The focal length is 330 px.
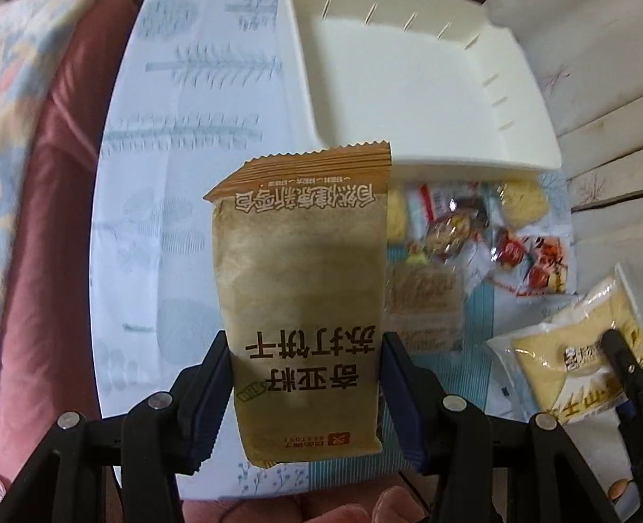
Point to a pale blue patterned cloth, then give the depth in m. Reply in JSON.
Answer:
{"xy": [190, 123], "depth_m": 0.270}

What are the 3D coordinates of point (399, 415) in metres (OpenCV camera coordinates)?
(0.023, 0.045, 0.085)

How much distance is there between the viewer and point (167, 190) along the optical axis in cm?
26.2

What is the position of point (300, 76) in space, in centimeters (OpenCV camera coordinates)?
(-1.4, -13.7, 21.2)

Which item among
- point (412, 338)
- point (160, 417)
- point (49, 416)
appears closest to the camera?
point (160, 417)

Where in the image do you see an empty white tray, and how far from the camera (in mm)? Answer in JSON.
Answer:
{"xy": [416, 75], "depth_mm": 344}

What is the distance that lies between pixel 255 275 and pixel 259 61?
0.29 m

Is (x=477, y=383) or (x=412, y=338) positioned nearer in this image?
(x=412, y=338)

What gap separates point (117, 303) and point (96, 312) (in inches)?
0.94

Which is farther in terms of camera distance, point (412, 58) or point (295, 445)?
point (412, 58)

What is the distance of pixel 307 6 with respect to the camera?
11.46 inches

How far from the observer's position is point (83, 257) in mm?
434

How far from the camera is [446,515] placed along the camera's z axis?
0.04 metres

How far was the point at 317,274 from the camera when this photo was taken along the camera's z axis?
10.1 centimetres

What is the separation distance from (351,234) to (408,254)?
22.6cm

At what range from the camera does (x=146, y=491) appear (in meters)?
0.04

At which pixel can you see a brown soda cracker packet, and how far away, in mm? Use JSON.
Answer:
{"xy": [300, 281], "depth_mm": 101}

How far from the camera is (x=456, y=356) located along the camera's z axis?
1.081ft

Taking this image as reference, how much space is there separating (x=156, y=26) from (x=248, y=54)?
4.89 inches

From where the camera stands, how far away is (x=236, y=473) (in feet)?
0.84
